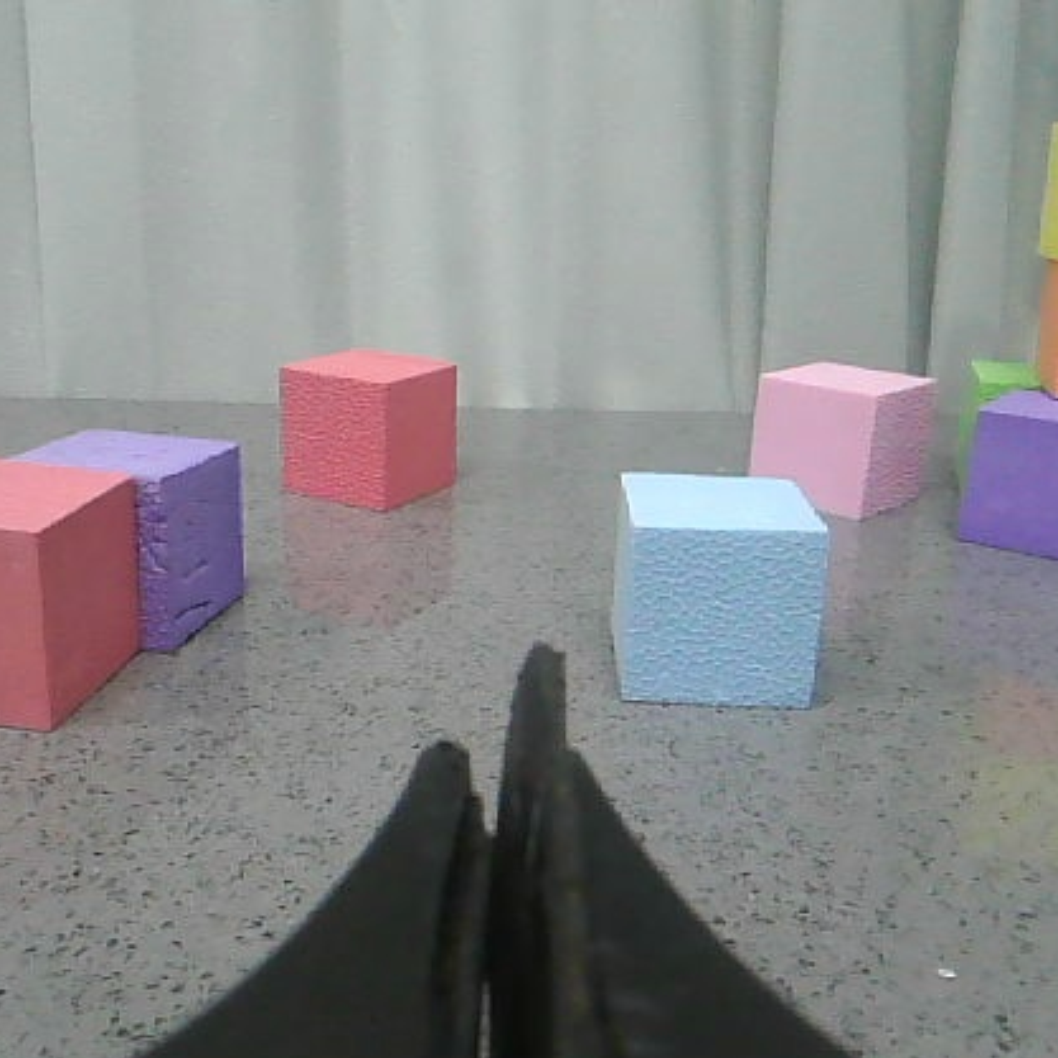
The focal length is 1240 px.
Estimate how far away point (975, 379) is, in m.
0.62
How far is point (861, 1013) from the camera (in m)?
0.26
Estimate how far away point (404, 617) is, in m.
0.45
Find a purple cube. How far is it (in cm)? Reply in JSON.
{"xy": [163, 531], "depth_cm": 40.3}
